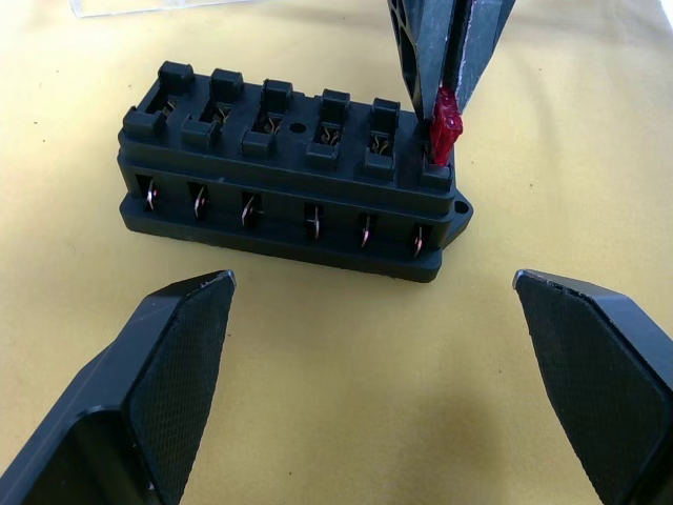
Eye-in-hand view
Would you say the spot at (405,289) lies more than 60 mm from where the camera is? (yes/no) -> Yes.
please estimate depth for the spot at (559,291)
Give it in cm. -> Around 8.3 cm.
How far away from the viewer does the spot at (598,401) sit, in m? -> Around 0.070 m.
